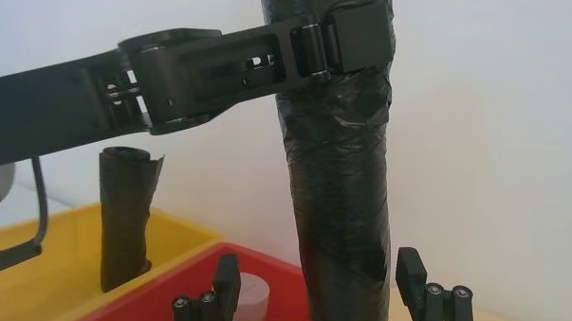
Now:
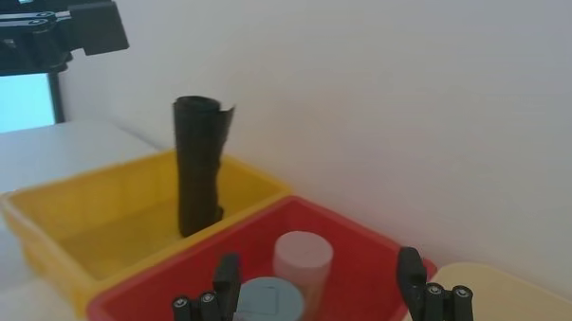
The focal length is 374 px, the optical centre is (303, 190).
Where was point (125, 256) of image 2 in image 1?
[38, 320]
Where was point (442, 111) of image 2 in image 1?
hidden
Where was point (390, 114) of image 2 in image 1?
hidden
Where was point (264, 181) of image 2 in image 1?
[193, 230]
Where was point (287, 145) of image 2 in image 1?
[216, 194]
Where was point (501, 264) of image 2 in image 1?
hidden
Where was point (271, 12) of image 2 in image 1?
hidden
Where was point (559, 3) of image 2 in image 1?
[436, 67]
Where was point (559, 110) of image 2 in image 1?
[448, 149]
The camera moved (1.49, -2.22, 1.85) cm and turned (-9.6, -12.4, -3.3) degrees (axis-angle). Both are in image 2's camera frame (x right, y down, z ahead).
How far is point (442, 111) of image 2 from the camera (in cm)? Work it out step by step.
Match in image 1: hidden, so can't triangulate
Depth ≈ 34.3 cm
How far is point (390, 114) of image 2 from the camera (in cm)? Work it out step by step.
Match in image 1: hidden, so can't triangulate
Depth ≈ 37.6 cm
